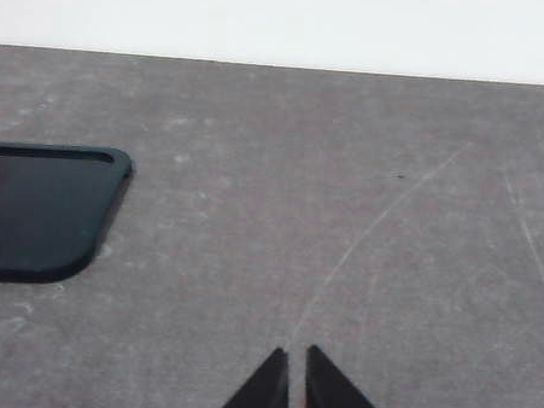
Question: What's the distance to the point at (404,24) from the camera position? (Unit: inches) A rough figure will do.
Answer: ~26 inches

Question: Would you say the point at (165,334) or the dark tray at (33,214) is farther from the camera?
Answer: the dark tray at (33,214)

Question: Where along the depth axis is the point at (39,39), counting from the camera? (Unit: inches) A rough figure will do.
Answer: ~27 inches

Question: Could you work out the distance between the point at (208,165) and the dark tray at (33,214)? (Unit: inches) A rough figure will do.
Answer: ~6 inches

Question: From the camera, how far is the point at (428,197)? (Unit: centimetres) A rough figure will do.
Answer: ~43 centimetres

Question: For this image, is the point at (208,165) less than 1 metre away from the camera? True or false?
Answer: true

